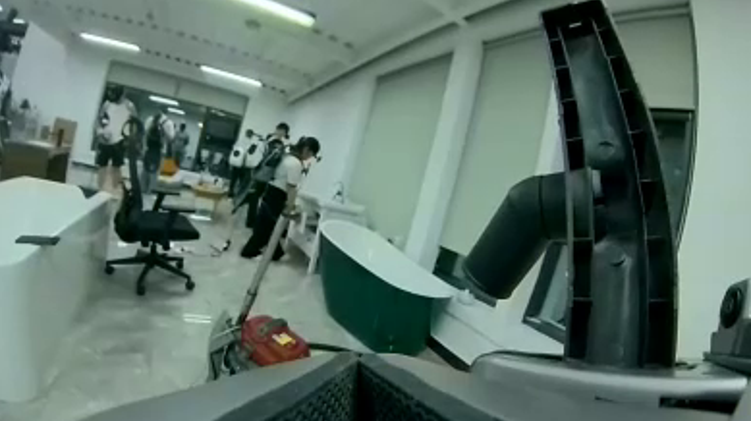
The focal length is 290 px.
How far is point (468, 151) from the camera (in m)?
2.288
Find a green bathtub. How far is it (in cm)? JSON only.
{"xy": [377, 292], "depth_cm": 178.4}
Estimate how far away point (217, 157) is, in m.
5.108
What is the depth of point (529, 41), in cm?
189.1
